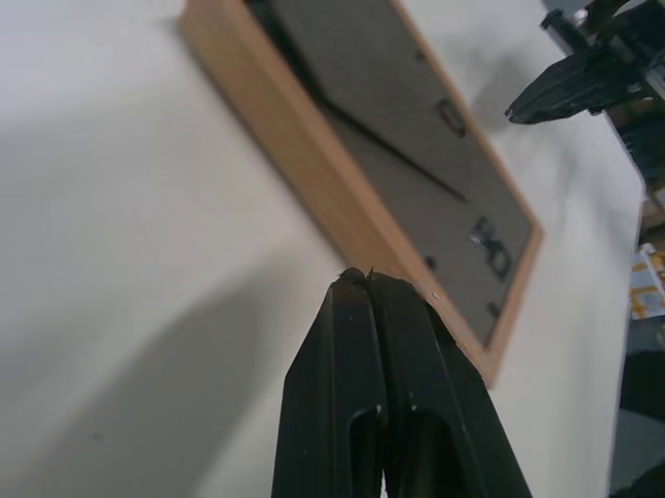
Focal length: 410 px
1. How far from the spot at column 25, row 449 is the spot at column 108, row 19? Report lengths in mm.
117
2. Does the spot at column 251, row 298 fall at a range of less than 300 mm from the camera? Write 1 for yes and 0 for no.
1
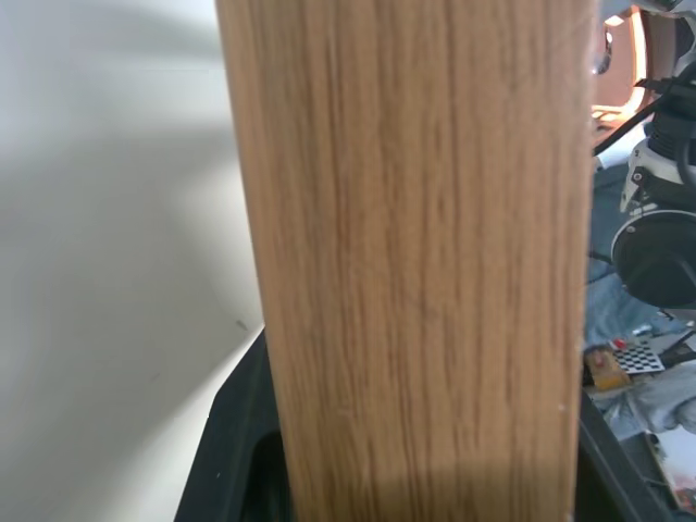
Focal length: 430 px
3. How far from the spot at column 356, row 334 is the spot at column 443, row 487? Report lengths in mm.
25
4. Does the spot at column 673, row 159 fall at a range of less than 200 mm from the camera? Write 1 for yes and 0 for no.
0
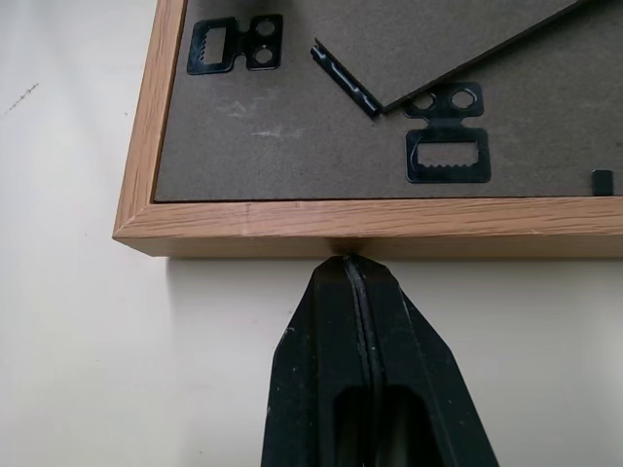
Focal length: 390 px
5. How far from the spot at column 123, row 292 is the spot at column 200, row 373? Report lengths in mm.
35
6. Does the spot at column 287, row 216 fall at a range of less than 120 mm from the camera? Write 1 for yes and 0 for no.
1
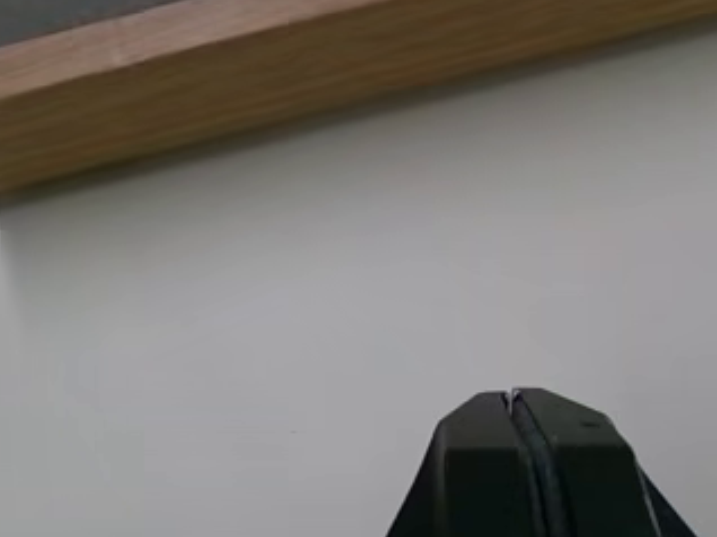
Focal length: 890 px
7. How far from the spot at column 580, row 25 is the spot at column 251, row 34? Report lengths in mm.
54
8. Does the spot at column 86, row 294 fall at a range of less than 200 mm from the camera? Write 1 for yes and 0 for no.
1
